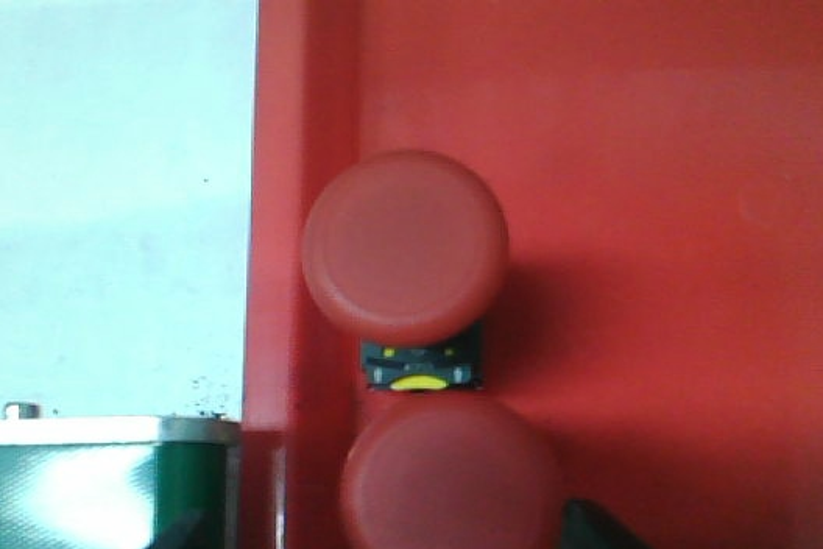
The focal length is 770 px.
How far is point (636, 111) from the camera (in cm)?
22.4
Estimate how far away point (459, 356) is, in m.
0.174
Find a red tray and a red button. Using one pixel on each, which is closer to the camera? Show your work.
Red tray: at (678, 156), depth ≈ 22.0 cm
Red button: at (406, 234), depth ≈ 14.4 cm
Compare the depths: 14.4 < 22.0
Answer: red button
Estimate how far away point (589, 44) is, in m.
0.230
